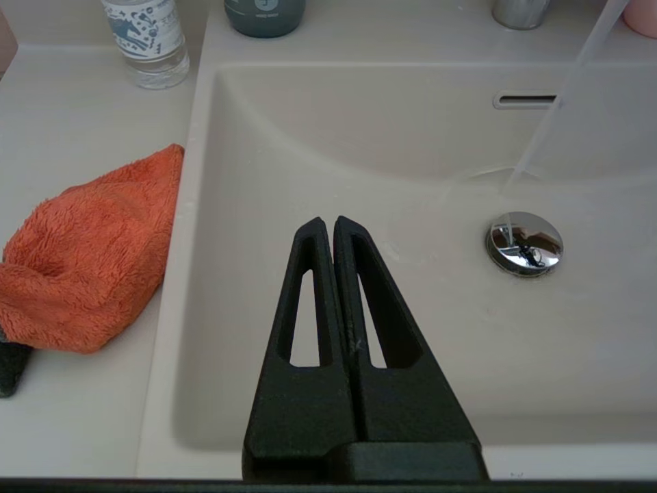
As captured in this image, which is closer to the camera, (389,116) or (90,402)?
(90,402)

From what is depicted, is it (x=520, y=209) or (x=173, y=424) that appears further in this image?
(x=520, y=209)

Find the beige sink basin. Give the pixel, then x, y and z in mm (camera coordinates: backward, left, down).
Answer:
(399, 157), at (-493, -76, -97)

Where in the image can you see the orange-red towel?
(84, 254)

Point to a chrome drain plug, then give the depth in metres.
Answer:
[524, 242], 0.427 metres

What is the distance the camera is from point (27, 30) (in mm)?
525

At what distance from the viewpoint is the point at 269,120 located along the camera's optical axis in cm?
47.2

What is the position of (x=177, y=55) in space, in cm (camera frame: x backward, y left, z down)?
(-48.7, 17.1, -21.5)

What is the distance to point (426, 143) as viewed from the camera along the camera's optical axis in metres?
0.493

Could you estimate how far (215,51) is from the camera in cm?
43.7

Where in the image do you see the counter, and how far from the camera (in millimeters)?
(57, 103), 491 millimeters

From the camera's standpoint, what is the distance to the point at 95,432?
296mm

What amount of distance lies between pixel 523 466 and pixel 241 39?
0.443 meters

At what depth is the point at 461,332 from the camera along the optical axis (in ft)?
1.232

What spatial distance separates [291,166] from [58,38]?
36.0 centimetres

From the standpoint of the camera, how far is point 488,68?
454 millimetres

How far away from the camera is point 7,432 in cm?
29.2

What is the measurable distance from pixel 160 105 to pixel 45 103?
0.137m

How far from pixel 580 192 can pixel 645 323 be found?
0.506 feet

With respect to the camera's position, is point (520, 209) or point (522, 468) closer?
point (522, 468)

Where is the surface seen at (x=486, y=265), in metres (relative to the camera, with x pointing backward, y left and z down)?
(-0.420, -0.145, 0.018)

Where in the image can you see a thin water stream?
(556,103)
